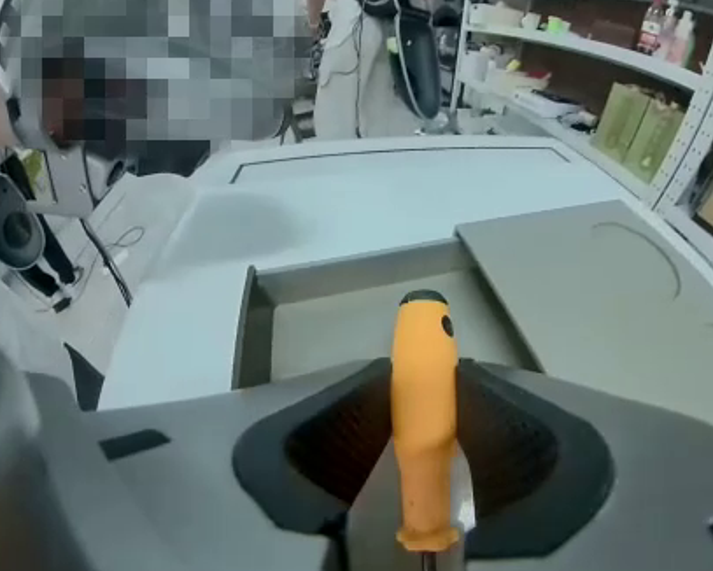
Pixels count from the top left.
<question>Has the spot at (300, 190) got more than 20 cm of space between it and the camera?</question>
<answer>yes</answer>
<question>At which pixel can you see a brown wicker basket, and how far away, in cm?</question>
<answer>I don't see the brown wicker basket anywhere in the frame.</answer>
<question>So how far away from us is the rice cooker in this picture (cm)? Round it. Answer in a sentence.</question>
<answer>I'd need a view that shows the rice cooker, and this one doesn't.</answer>
<question>Can you tell how far the spot at (486, 228) is from the camera (cm)? Round it. Tell me briefly.</question>
<answer>Somewhere near 15 cm.</answer>
<question>Check whether the camera can see a screwdriver.</question>
<answer>yes</answer>
